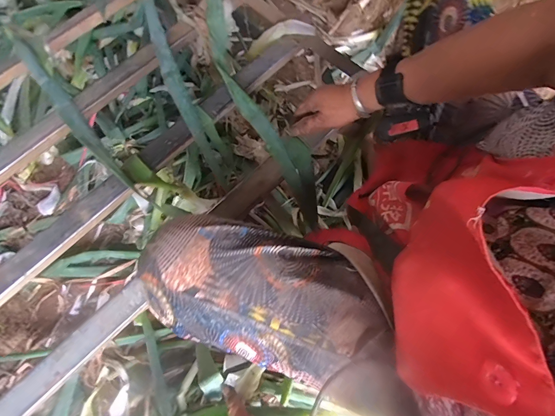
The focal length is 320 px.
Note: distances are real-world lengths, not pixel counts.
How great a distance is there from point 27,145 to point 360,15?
0.965m

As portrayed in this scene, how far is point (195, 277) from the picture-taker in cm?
29.4

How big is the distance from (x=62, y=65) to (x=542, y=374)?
3.657 feet

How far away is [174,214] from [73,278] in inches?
19.16

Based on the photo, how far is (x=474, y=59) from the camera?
1.053 ft

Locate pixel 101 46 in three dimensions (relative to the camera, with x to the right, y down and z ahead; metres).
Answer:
(-0.468, -0.429, 0.837)

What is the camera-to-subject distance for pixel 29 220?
0.810 meters

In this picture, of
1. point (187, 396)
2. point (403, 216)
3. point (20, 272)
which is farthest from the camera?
point (187, 396)

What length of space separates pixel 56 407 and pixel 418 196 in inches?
33.78

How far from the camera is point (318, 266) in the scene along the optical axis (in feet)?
1.146

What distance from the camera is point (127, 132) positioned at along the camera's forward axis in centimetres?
86.2

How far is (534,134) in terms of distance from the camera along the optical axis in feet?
0.788

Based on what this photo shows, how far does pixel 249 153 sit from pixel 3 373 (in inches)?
29.66

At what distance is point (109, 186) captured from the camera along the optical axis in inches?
18.96

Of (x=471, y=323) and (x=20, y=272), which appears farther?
(x=20, y=272)

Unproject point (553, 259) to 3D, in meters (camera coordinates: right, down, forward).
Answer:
(0.172, 0.032, 0.196)

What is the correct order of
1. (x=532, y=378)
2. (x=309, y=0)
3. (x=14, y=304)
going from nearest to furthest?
(x=532, y=378)
(x=14, y=304)
(x=309, y=0)

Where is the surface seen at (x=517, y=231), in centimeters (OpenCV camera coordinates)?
(16.4, 1.6, 21.6)

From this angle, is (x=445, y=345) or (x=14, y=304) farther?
(x=14, y=304)

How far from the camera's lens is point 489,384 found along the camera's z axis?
0.202 meters

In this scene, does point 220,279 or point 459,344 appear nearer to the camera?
point 459,344

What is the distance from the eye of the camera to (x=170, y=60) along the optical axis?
0.527m

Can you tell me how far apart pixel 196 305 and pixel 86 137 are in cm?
36.4
